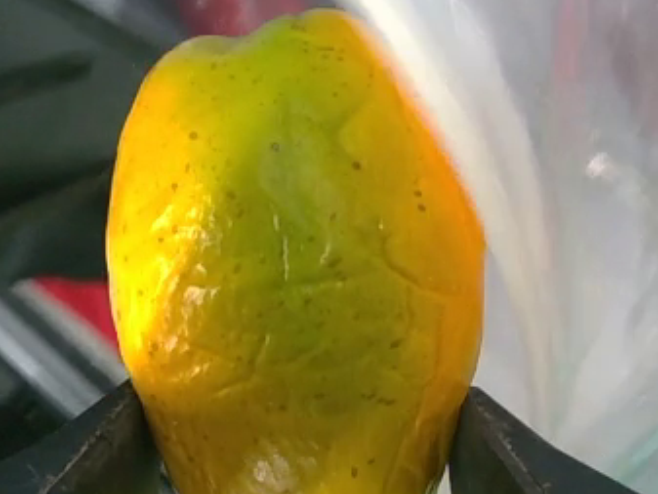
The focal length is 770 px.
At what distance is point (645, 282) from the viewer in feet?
1.048

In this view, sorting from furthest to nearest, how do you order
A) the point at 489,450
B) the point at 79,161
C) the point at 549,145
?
the point at 549,145, the point at 79,161, the point at 489,450

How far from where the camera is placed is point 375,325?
4.37 inches

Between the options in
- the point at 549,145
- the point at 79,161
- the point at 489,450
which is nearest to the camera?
the point at 489,450

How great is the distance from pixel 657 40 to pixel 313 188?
24.5 cm

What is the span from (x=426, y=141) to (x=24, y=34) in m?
0.080

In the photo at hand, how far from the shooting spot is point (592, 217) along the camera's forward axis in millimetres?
324

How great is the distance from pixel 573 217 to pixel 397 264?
238mm

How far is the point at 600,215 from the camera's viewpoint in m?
0.323

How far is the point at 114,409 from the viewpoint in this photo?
11.5cm

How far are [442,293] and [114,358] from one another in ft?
1.313

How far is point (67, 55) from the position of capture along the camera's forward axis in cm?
14.9

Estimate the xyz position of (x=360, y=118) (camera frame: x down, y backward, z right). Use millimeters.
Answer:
(-18, -111, 4)

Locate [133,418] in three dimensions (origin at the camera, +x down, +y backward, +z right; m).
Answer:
(0.027, -0.118, -0.031)

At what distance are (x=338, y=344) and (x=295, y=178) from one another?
0.025 meters

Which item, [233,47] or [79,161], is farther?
[79,161]

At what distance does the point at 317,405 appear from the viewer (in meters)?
0.112

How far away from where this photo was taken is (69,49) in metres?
0.149

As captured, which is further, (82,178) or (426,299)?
(82,178)

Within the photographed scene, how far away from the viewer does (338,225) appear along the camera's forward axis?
0.354 ft

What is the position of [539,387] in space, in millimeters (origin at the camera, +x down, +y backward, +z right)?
(65, -348, 97)

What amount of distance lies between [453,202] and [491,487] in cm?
4.2

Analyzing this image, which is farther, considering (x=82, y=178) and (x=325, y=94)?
(x=82, y=178)
